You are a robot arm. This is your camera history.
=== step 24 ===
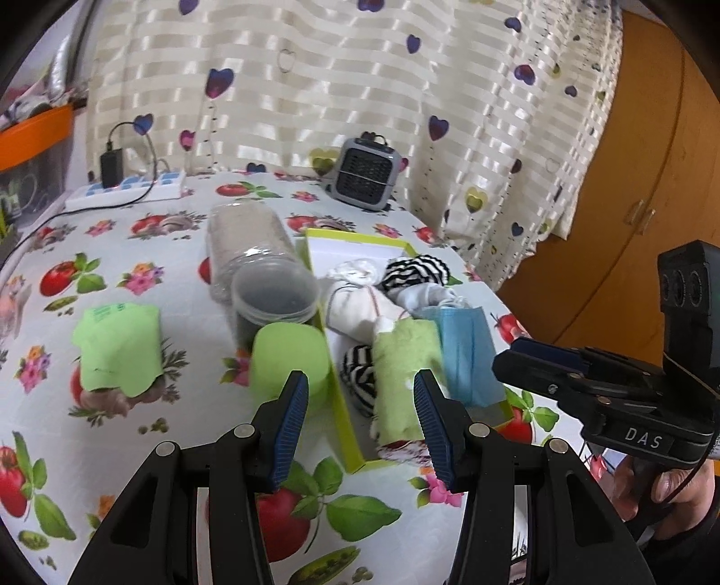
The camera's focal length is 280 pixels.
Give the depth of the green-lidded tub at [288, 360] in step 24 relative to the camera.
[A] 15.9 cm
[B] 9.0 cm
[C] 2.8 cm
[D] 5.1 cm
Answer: A
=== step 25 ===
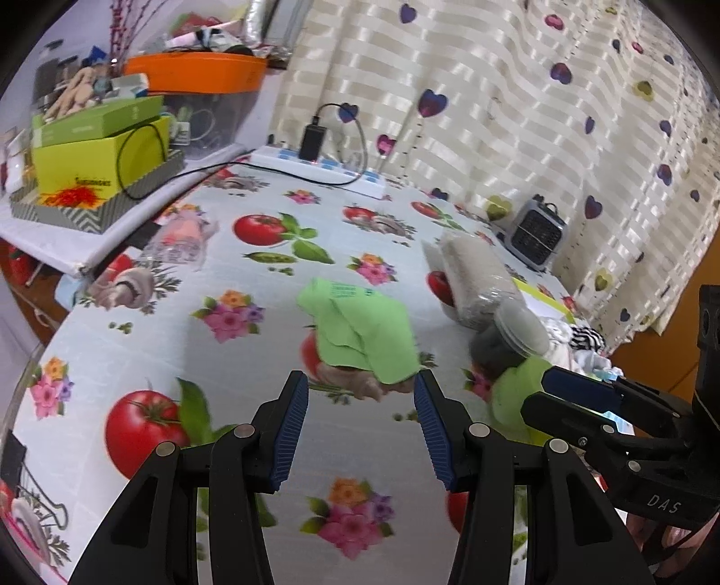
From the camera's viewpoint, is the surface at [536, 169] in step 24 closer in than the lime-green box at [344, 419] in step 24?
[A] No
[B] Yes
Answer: A
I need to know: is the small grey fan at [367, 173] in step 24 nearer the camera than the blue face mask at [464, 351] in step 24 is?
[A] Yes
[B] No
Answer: B
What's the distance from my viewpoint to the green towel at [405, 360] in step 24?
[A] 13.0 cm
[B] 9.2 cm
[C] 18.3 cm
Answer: C
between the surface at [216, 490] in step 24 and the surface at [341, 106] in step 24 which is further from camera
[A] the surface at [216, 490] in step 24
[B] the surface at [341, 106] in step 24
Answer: B
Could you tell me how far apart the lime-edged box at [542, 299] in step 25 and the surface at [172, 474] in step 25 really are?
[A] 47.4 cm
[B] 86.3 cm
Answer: A
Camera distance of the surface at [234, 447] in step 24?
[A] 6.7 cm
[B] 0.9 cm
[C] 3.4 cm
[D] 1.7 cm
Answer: A
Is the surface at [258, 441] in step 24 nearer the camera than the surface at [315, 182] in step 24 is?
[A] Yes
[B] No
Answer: A
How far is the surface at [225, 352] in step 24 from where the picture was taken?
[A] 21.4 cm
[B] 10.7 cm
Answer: A
